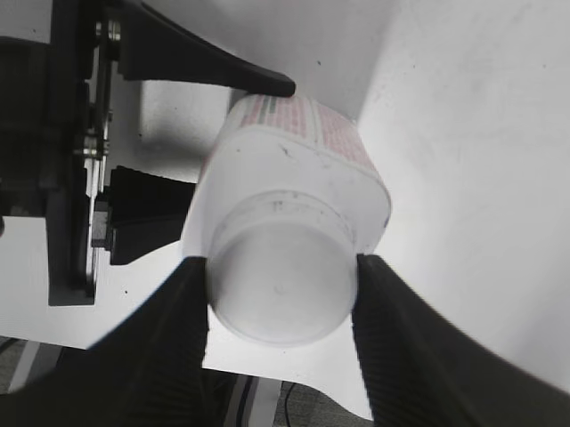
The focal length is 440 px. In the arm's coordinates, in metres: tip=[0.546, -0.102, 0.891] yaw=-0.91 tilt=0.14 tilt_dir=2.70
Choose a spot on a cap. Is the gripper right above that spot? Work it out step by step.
Cap: pixel (277, 281)
Where the gripper would land: (282, 289)
Offset right in the image ~ 0.000 m
Offset up in the image ~ 0.009 m
Image right, in the arm's axes = (cos(yaw), sin(yaw)) = (cos(-0.91), sin(-0.91)) = (0.614, -0.790)
Image up, in the arm's axes = (-sin(yaw), cos(yaw)) = (0.790, 0.614)
Move = offset right * image right + offset up * image up = 0.000 * (0.614, -0.790) + 0.009 * (0.790, 0.614) = (0.007, 0.006) m
New position = tip + move = (0.546, -0.102) + (0.007, 0.006) = (0.553, -0.096) m
Length of the move = sqrt(0.007**2 + 0.006**2) = 0.009 m
Lined up (within 0.02 m)? 0.009 < 0.02, so yes
